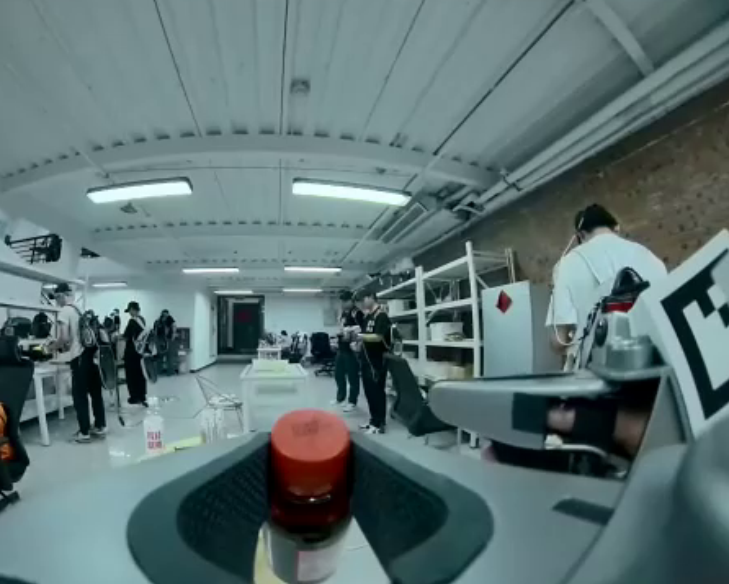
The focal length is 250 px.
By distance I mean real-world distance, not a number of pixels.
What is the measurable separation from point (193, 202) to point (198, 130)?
4.445 ft

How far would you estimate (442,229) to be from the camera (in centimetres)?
373.5

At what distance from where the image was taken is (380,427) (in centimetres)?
263.2

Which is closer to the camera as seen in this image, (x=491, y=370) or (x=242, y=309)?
(x=491, y=370)

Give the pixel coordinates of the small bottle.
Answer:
(308, 494)

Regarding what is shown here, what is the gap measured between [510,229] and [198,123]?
3313 millimetres

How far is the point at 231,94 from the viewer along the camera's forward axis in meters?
1.43

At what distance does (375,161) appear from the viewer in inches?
87.50

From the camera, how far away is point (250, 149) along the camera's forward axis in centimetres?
183.9

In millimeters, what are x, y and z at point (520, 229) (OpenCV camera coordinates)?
(1744, -699, 2624)

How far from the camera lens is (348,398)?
3574 millimetres

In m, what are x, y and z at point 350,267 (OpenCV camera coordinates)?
(-0.280, -0.513, 5.159)

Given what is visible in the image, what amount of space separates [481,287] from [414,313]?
37.01 inches

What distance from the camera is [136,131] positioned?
139.3 cm

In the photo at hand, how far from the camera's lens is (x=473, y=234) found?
3324mm

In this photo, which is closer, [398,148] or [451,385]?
[451,385]

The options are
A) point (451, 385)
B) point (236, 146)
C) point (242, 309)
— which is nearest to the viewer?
point (451, 385)

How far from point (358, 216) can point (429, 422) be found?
9.879 ft
